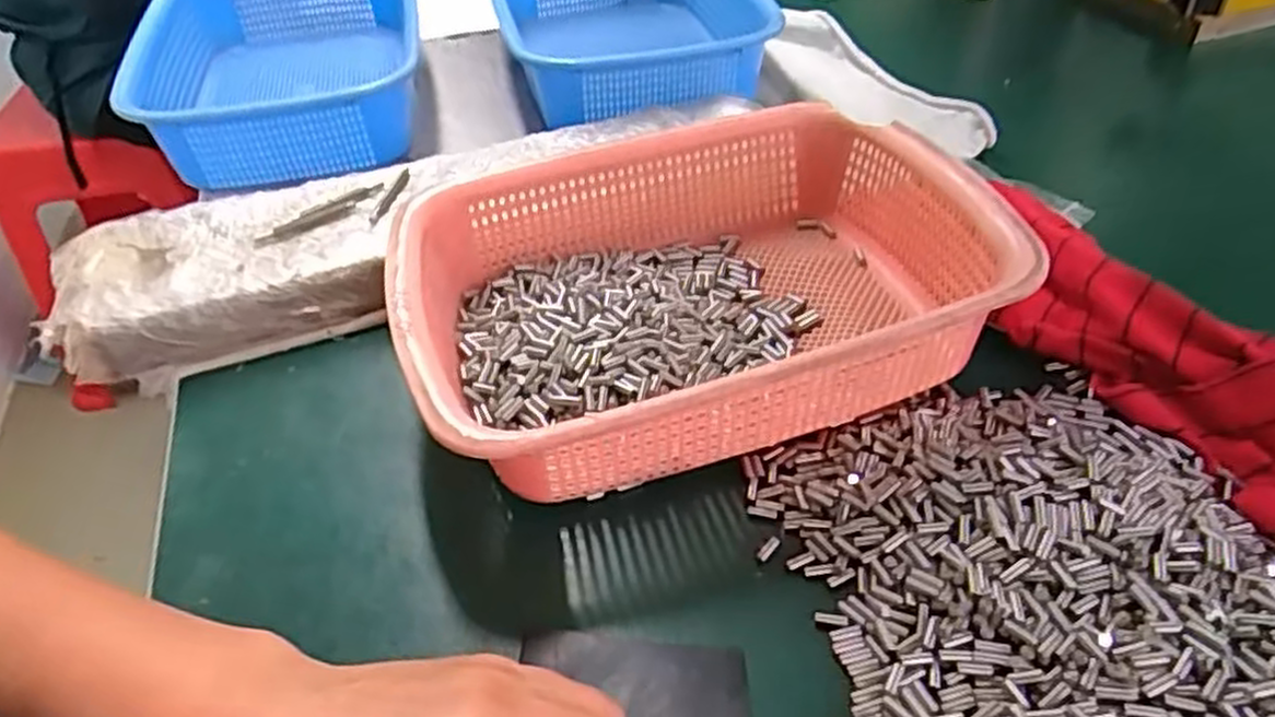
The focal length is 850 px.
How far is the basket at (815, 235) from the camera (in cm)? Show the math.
Endpoints: (409, 383), (1025, 219)
Actual span ~ 33.2 cm
Span in the image = sqrt((1025 - 409)**2 + (383 - 219)**2) = 637 px
Distance = focal length * actual span / span in the image = 850 * 33.2 / 637 = 44.3 cm
